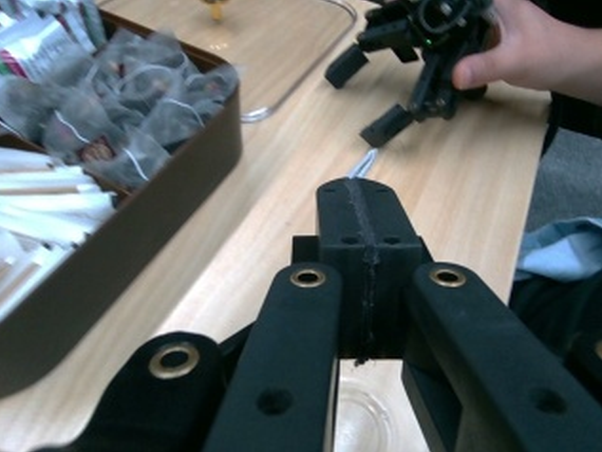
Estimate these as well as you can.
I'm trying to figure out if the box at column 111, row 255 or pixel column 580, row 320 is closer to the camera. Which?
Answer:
The box at column 111, row 255.
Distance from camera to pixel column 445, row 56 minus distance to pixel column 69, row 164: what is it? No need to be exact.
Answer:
About 6 cm.
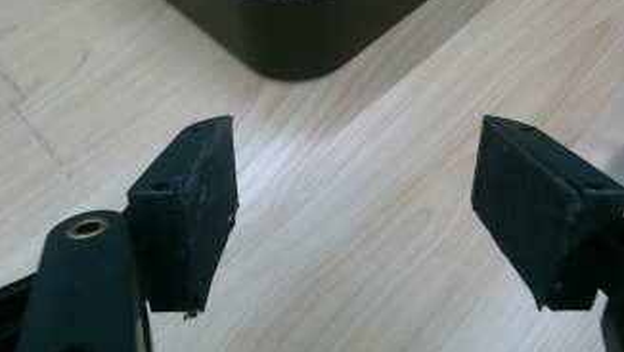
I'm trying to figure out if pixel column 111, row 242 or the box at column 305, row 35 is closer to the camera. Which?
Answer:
Pixel column 111, row 242.
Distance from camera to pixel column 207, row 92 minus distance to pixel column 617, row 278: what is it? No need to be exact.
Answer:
About 18 cm.
